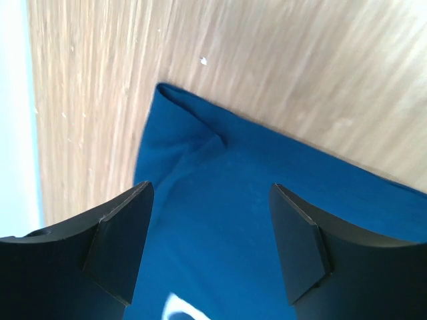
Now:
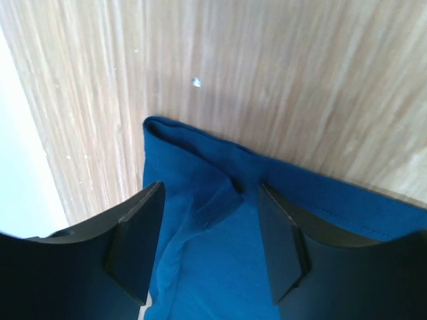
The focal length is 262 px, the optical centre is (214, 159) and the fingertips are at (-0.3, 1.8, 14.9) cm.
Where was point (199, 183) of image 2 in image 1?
[192, 138]
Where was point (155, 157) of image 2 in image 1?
[158, 115]
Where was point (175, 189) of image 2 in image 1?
[170, 142]
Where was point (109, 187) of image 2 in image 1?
[101, 145]
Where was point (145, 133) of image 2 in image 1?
[153, 95]
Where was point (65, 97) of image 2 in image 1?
[78, 59]
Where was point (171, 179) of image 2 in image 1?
[168, 134]
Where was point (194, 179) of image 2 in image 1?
[188, 134]
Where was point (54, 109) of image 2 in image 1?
[61, 68]
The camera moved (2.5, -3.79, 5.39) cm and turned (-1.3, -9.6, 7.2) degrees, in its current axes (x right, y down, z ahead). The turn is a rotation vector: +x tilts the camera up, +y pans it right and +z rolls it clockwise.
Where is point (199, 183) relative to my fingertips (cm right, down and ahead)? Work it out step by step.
Match in image 1: (192, 138)
Lens distortion: small
Without the rotation = (192, 138) rotated by (1.3, 9.6, -7.2) degrees = (233, 132)
Disparity in y = 132 - 183 = -51 px
Pixels from centre = 132 - 159 = -27 px
Depth = (focal length · move down - pixels from centre · move ahead) / disparity = (262 · (-3.79) - (-27) · 5.39) / (-51) = (-992.98 - (-145.53)) / (-51) = -847.45 / (-51) = 16.6 cm
Right of the camera = (x - centre x) · depth / focal length = (199 - 214) · 16.6 / 262 = -1.0 cm
Down from the camera = (y - centre y) · depth / focal length = (183 - 159) · 16.6 / 262 = 1.5 cm
Offset = (right, down, depth) - fingertips = (-1.0, 1.5, 16.6) - (-0.3, 1.8, 14.9) = (-0.7, -0.3, 1.7) cm
Would the fingertips close on that exact spot? maybe
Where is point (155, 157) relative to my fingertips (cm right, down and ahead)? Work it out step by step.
Match in image 1: (158, 115)
Lens distortion: small
Without the rotation = (158, 115) rotated by (1.3, 9.6, -7.2) degrees = (197, 114)
Disparity in y = 114 - 157 = -43 px
Pixels from centre = 114 - 159 = -45 px
Depth = (focal length · move down - pixels from centre · move ahead) / disparity = (262 · (-3.79) - (-45) · 5.39) / (-43) = (-992.98 - (-242.55)) / (-43) = -750.43 / (-43) = 17.5 cm
Right of the camera = (x - centre x) · depth / focal length = (155 - 214) · 17.5 / 262 = -3.9 cm
Down from the camera = (y - centre y) · depth / focal length = (157 - 159) · 17.5 / 262 = -0.1 cm
Offset = (right, down, depth) - fingertips = (-3.9, -0.1, 17.5) - (-0.3, 1.8, 14.9) = (-3.6, -1.9, 2.6) cm
Would the fingertips close on that exact spot? no
